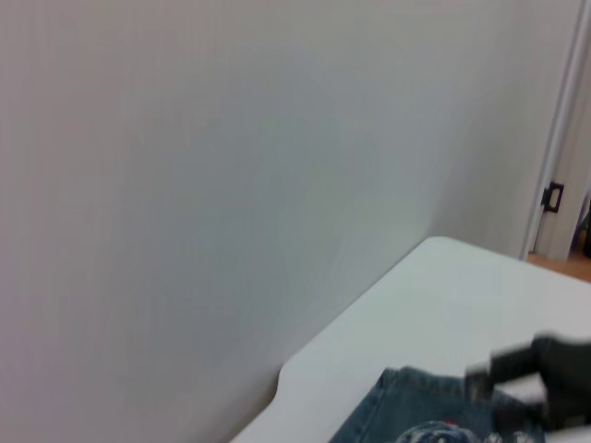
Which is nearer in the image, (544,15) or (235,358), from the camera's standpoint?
(235,358)

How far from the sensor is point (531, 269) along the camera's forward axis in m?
0.767

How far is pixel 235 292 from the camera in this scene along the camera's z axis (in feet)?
1.572

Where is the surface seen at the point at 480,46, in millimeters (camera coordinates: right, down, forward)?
(259, -241, 770)

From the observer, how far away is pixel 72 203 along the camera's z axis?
326 mm

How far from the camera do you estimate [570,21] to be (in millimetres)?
1127

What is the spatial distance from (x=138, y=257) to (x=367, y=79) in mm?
297

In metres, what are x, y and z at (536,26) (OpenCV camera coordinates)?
(0.417, -0.333, 0.957)

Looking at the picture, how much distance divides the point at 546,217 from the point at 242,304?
6.188 feet

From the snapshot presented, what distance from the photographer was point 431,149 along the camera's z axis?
743mm

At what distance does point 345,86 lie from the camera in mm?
521

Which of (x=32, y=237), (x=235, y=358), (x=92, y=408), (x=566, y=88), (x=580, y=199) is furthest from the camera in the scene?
(x=580, y=199)

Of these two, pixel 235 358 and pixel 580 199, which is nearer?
pixel 235 358

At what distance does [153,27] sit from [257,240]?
0.204m

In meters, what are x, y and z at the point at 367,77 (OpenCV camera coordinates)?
(0.075, -0.142, 0.548)

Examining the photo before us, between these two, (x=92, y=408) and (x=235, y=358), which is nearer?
(x=92, y=408)

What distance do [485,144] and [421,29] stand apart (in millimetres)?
364

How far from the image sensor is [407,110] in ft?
2.118

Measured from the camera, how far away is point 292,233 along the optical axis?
0.524 m

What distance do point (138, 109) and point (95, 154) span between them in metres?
0.038

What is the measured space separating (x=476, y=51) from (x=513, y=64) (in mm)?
185

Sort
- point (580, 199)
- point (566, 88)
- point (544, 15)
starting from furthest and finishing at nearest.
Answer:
point (580, 199)
point (566, 88)
point (544, 15)

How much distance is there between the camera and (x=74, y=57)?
300mm
